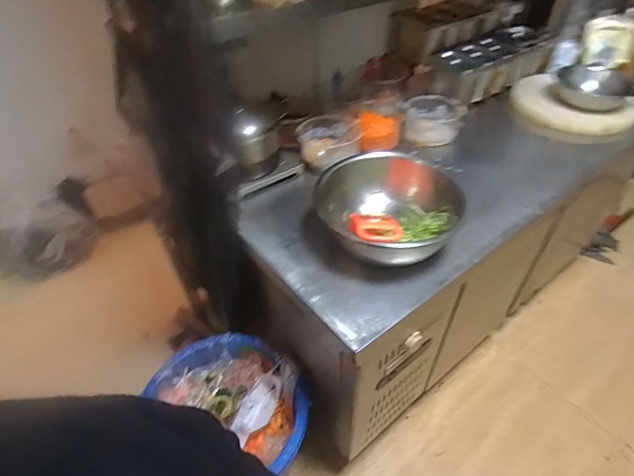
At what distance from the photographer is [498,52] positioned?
145.1cm

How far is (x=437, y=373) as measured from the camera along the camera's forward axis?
1406 millimetres

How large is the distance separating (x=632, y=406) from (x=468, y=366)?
0.586 meters

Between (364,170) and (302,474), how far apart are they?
3.426 feet

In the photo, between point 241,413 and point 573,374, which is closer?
point 241,413

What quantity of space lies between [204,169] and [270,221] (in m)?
0.250

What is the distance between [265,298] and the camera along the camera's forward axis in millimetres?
1299

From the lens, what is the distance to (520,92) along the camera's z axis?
1468 mm

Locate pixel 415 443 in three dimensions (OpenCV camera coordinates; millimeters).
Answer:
(329, 686, 1359)

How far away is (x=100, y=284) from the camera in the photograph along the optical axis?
1938 millimetres

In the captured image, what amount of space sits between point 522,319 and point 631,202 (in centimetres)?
127.0

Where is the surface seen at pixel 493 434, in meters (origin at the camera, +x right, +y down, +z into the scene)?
(0.613, 0.682, 1.407)

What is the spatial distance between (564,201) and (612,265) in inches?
42.34

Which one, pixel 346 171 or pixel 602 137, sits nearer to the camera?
pixel 346 171

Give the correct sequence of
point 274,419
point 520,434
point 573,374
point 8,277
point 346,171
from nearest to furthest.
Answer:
point 346,171
point 274,419
point 520,434
point 573,374
point 8,277

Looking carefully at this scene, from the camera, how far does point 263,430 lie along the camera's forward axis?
41.45 inches

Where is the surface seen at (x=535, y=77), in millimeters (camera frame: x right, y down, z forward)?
(842, -617, 1556)

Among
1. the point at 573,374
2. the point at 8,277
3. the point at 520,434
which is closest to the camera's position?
the point at 520,434

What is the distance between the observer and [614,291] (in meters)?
1.822

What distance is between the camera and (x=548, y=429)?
1.408 meters

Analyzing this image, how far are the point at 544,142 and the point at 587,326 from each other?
32.16 inches

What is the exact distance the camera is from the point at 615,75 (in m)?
1.438

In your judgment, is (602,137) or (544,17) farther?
(544,17)
